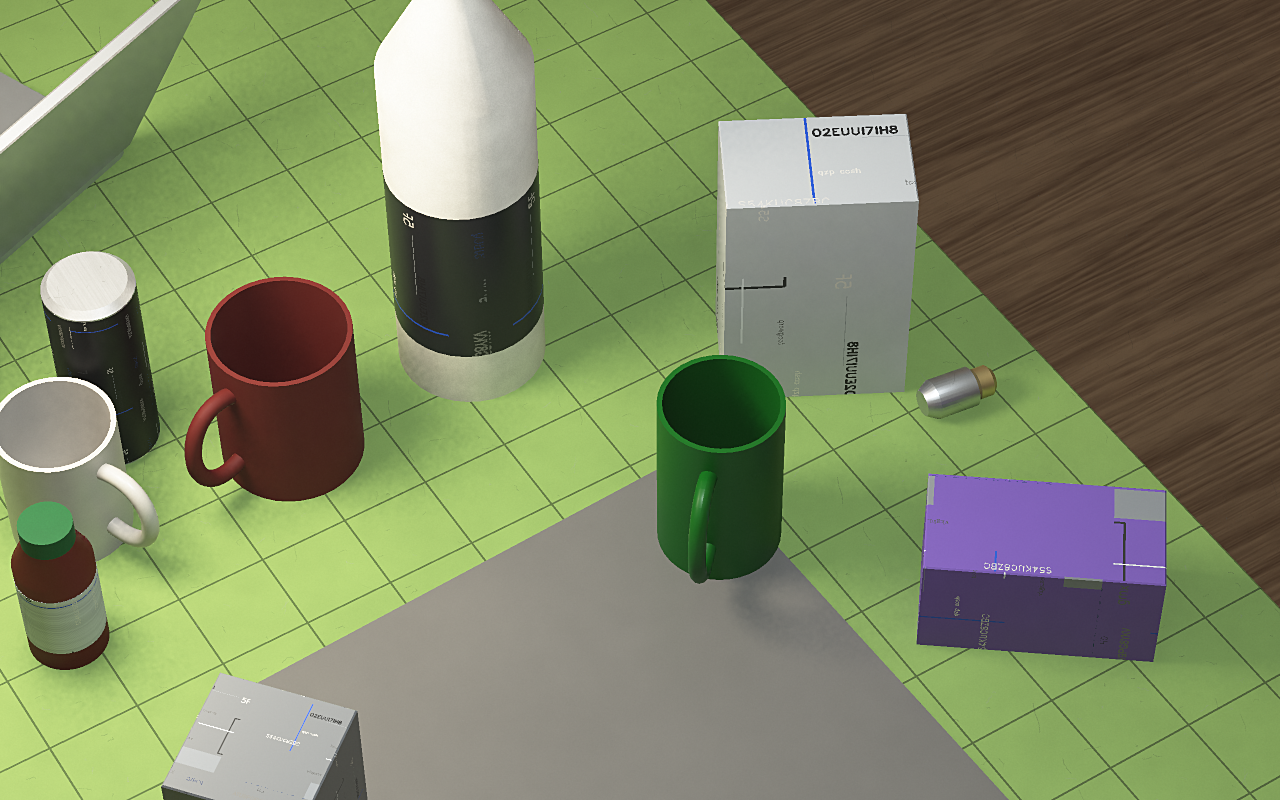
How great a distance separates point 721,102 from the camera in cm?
224.5

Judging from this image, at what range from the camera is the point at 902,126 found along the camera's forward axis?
199.9 cm

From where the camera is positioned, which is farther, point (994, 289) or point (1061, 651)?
point (994, 289)

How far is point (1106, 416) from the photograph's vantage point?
3.130m

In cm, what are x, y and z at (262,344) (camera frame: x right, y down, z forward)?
(-21.9, -3.2, 204.5)

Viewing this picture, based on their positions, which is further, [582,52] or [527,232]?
[582,52]

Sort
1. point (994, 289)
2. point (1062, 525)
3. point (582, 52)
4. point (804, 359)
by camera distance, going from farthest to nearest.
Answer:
point (994, 289) > point (582, 52) > point (804, 359) > point (1062, 525)

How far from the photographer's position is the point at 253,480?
6.648 feet

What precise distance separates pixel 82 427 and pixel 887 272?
467 millimetres

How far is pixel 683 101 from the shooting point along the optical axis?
2.246 meters

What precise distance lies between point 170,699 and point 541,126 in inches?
19.16

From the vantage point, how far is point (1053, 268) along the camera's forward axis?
3.248m

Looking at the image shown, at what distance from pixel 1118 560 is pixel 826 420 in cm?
23.1

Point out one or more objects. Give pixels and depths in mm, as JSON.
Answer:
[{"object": "mug", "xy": [280, 419], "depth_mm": 1978}]

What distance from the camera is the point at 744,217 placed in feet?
6.444

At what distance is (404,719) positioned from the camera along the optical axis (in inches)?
76.01

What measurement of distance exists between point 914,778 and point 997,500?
0.528 ft

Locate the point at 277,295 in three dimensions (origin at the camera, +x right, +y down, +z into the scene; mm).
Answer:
(-207, -60, 2018)
